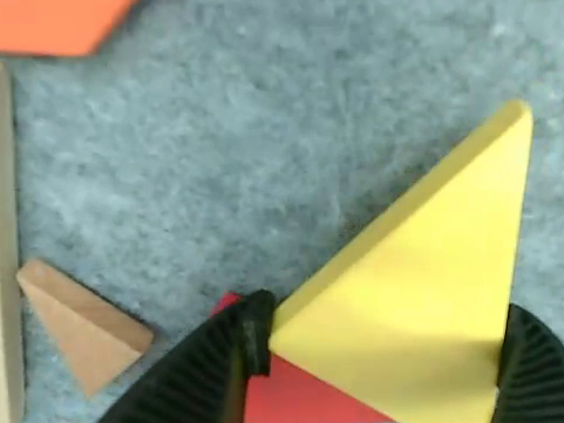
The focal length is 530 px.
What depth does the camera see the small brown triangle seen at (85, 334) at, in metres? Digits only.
0.137
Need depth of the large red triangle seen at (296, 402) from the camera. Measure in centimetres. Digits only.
14.3
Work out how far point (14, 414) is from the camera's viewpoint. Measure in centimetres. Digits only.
16.7
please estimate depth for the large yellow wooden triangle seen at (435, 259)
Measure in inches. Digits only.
3.9
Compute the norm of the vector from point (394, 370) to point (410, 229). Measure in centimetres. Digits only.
3.4
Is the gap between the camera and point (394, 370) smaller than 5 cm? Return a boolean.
False
